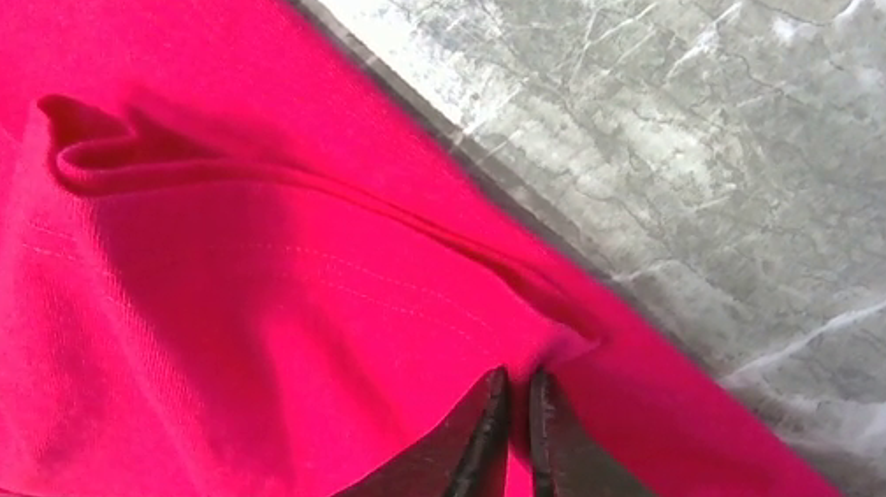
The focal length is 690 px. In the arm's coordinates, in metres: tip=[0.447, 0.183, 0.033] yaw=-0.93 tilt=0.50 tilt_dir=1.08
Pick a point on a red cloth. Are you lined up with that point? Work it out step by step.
Red cloth: at (238, 281)
Where the gripper would land: (532, 359)
Offset right in the picture ~ -0.071 m
Offset up in the picture ~ 0.015 m
Picture right, in the arm's axes = (cos(yaw), sin(yaw)) = (cos(-0.93), sin(-0.93)) = (0.598, -0.802)
Picture up, in the arm's axes = (-sin(yaw), cos(yaw)) = (0.802, 0.598)
Move = offset right * picture right + offset up * picture up = -0.071 * (0.598, -0.802) + 0.015 * (0.802, 0.598) = (-0.030, 0.066) m
Goal = tip + move = (0.447, 0.183) + (-0.030, 0.066) = (0.417, 0.249) m
Length of the move = sqrt((-0.030)**2 + 0.066**2) = 0.072 m
Lined up (within 0.02 m)? 0.072 >= 0.02, so no
